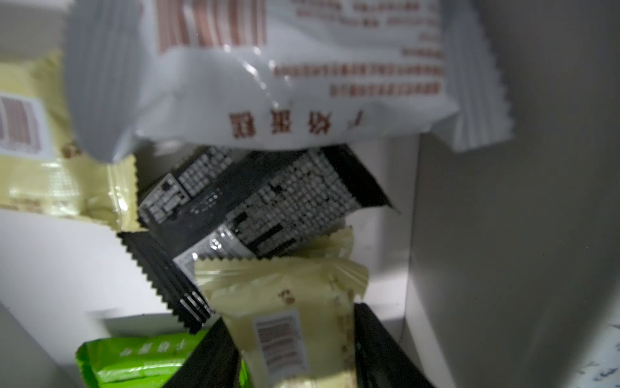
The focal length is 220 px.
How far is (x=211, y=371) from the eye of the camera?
0.202ft

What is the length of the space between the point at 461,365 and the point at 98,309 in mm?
150

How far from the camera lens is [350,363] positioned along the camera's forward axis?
0.073 meters

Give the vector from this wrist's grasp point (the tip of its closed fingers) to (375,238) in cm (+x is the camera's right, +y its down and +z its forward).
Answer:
(3.3, -3.1, 0.1)

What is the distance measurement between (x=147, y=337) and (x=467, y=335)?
0.445 ft

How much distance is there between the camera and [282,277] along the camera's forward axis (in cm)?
6.4

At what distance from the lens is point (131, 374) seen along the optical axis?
9.6cm

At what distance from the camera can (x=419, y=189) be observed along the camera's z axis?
3.33 inches

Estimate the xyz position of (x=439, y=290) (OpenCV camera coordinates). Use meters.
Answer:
(0.051, 0.034, 0.079)

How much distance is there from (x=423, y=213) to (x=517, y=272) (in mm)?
37

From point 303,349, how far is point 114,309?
9.4cm

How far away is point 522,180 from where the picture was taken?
0.043m

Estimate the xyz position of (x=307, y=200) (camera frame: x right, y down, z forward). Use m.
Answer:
(0.002, 0.003, 0.064)

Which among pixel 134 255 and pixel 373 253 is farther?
pixel 373 253

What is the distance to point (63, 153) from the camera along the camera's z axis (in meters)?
0.061

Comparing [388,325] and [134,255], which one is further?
[388,325]

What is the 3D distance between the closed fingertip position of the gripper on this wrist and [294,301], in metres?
0.037

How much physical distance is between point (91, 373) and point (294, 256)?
0.112 m

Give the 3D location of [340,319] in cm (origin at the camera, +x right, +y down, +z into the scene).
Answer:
(1.2, 3.8, 6.8)

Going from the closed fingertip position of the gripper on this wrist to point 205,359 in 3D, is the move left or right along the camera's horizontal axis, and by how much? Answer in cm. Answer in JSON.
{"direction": "left", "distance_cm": 2.8}

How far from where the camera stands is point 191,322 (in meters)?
0.079

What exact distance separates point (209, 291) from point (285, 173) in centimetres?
4.1

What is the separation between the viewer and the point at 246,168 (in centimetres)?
6.1

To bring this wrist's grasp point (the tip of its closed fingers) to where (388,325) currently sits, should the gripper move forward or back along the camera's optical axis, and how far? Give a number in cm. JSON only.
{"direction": "forward", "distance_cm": 2.3}

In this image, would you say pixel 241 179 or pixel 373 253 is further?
pixel 373 253
